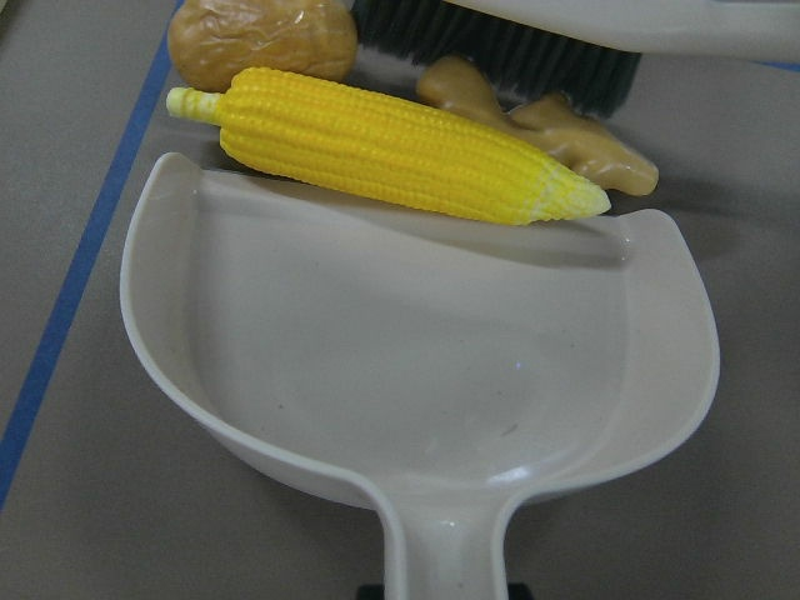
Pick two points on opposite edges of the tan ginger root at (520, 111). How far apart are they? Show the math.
Actual span ≈ 12.6 cm
Edges: (427, 67), (657, 177)
Span in pixels = sqrt((657 - 427)^2 + (177 - 67)^2) = 255 px
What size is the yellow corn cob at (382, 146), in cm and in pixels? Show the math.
Actual span ≈ 20.7 cm
Edges: (167, 96), (608, 200)
Span in pixels = sqrt((608 - 167)^2 + (200 - 96)^2) = 453 px
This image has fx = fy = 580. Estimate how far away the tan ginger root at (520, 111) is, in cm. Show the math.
Depth = focal length * actual span / span in pixels = 580 * 12.6 / 255 = 28.7 cm
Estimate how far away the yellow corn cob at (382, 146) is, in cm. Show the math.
Depth = focal length * actual span / span in pixels = 580 * 20.7 / 453 = 26.5 cm
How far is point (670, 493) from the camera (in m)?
0.256
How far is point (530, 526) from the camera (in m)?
0.245
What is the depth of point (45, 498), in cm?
23.1
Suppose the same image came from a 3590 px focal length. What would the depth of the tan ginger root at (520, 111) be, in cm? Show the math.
Depth = focal length * actual span / span in pixels = 3590 * 12.6 / 255 = 177.4 cm
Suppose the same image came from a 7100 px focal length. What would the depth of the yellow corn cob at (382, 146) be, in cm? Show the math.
Depth = focal length * actual span / span in pixels = 7100 * 20.7 / 453 = 324.4 cm
